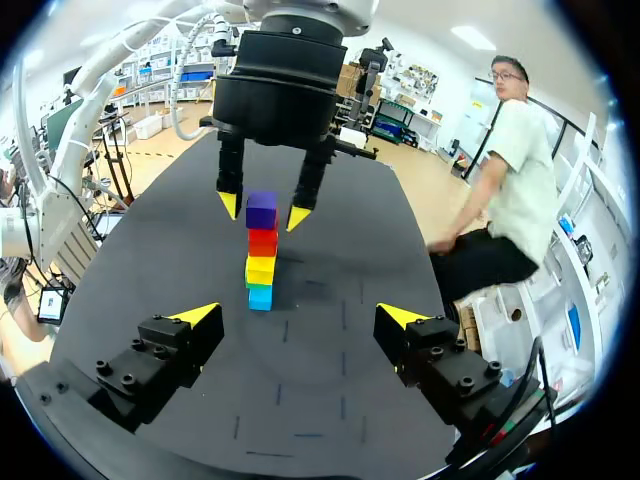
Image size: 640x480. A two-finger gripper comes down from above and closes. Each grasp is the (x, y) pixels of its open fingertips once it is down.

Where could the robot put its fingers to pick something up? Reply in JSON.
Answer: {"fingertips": [[226, 221], [297, 229]]}

